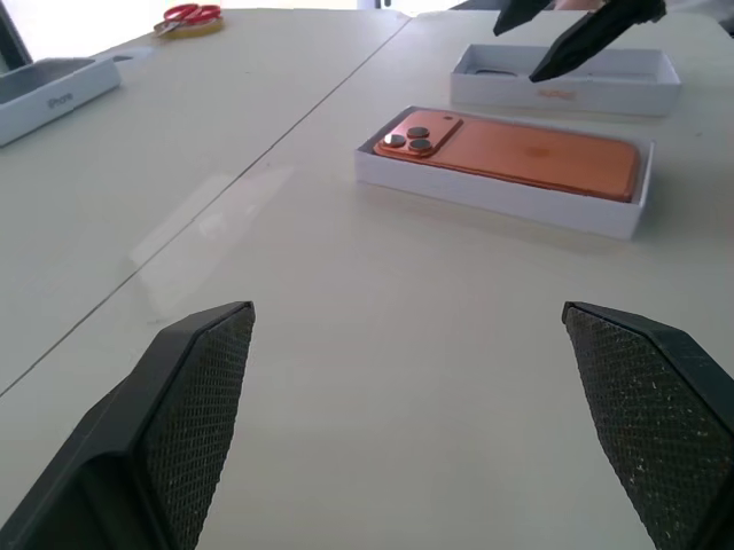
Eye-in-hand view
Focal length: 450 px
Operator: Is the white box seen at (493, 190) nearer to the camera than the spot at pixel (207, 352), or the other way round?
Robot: the spot at pixel (207, 352)
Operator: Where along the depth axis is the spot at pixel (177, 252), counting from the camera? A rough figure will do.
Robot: approx. 274 millimeters
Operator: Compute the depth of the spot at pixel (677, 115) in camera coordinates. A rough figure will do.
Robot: approx. 362 millimeters
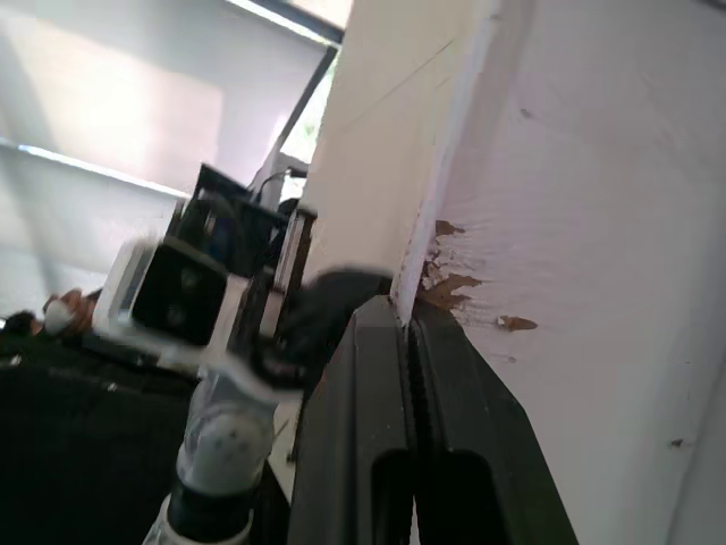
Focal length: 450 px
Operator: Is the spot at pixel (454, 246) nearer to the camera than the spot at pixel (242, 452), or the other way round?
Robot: the spot at pixel (454, 246)
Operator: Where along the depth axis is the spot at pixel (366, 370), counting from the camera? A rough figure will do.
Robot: approx. 66 millimeters
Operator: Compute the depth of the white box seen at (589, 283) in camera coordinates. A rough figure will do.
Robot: approx. 123 millimeters
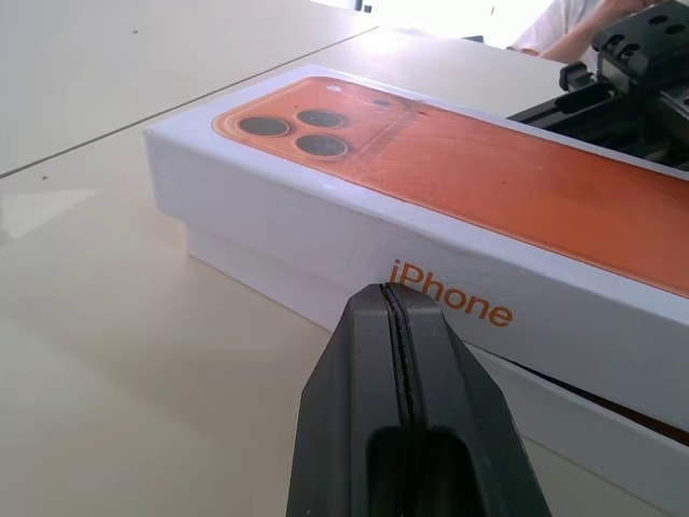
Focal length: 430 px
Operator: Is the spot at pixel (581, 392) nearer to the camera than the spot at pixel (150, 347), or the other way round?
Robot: the spot at pixel (581, 392)
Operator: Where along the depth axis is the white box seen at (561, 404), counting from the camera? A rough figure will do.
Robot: approx. 98 millimeters
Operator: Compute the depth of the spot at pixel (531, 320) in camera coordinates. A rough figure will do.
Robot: approx. 90 millimeters
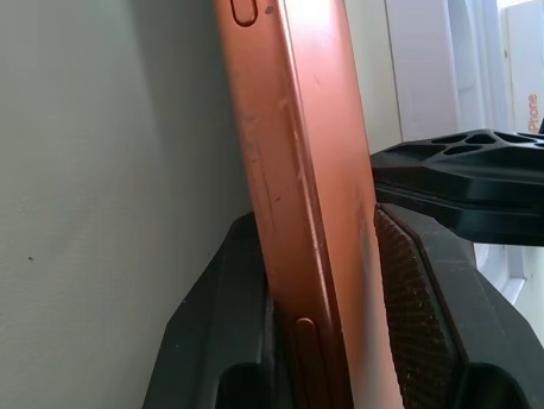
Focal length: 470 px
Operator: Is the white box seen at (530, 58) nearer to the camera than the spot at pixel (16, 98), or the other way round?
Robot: the spot at pixel (16, 98)
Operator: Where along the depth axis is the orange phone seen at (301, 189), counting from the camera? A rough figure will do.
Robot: approx. 63 millimeters
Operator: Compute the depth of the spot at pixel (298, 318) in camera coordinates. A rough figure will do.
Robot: approx. 67 millimeters
